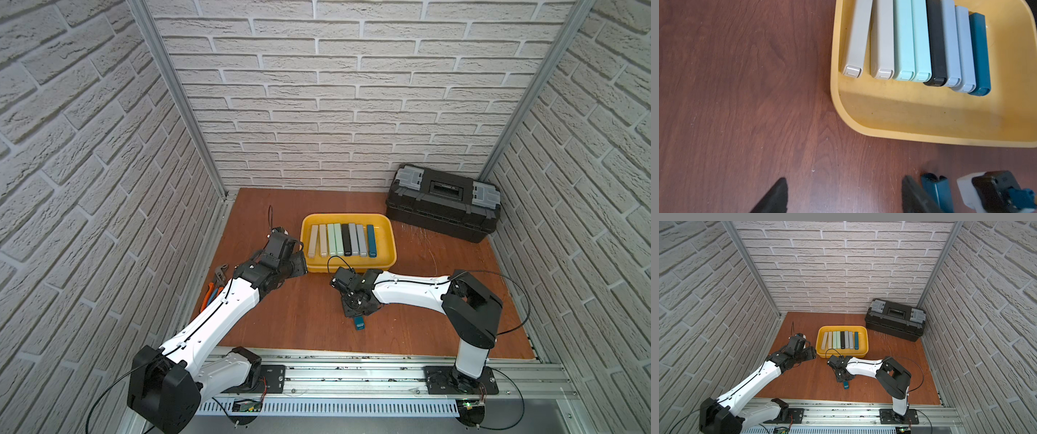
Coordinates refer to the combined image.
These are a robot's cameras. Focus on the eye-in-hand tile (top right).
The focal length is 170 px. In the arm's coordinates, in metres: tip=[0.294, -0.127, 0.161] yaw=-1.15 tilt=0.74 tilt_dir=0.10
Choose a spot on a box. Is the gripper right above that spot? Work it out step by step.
Box: pixel (979, 54)
Where the gripper would land: (817, 145)
Gap right in the picture ≈ 0.262 m
Gap up in the picture ≈ 0.135 m
Picture right, in the arm's axes = (cos(yaw), sin(yaw)) = (cos(-1.15), sin(-1.15)) = (0.408, -0.913)
Picture up, in the arm's axes = (-sin(yaw), cos(yaw)) = (0.913, 0.408)
Move = gap right × picture right + gap up × picture up = 0.262 × (0.408, -0.913) + 0.135 × (0.913, 0.408) = (0.230, -0.184) m
New position = tip + move = (0.294, -0.127) + (0.230, -0.184) = (0.524, -0.311) m
Distance to move = √(0.230² + (-0.184)²) = 0.295 m
Lined up (within 0.02 m)? 0.295 ≥ 0.02, so no
